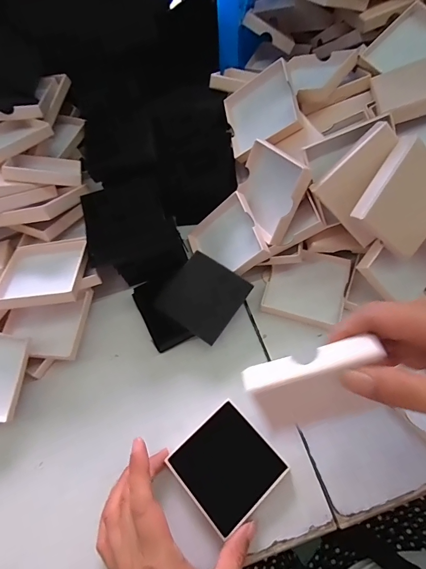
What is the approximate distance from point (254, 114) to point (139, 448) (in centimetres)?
35.6

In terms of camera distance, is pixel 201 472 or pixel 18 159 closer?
pixel 201 472

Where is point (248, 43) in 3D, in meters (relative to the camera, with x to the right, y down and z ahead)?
(0.052, -0.346, 0.507)

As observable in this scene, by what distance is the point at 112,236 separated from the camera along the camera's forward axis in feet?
1.108

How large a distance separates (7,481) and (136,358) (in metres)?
0.148

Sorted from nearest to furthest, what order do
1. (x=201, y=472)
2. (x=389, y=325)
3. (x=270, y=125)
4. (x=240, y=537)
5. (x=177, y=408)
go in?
(x=389, y=325) → (x=240, y=537) → (x=201, y=472) → (x=177, y=408) → (x=270, y=125)

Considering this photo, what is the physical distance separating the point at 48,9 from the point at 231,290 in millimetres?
401

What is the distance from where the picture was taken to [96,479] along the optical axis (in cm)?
30.3

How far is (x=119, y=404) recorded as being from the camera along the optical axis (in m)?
0.331

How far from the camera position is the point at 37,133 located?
408 mm

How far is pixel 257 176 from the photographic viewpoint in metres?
0.372

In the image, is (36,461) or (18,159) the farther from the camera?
(18,159)

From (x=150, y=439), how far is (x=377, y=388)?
0.686ft

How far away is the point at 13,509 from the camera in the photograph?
298 mm

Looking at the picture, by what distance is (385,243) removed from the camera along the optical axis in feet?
1.058

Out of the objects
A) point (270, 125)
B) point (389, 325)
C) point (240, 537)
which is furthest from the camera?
point (270, 125)

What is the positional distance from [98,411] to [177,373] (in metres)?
0.080

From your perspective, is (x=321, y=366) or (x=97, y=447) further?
(x=97, y=447)

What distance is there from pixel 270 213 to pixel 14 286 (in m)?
0.261

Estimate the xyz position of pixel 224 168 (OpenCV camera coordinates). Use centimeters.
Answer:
(1.3, -13.1, 39.8)

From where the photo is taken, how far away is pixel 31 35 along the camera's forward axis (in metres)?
0.426

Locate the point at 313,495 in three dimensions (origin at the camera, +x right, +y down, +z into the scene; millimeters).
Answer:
(83, 174, 290)

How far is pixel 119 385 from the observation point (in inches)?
13.34
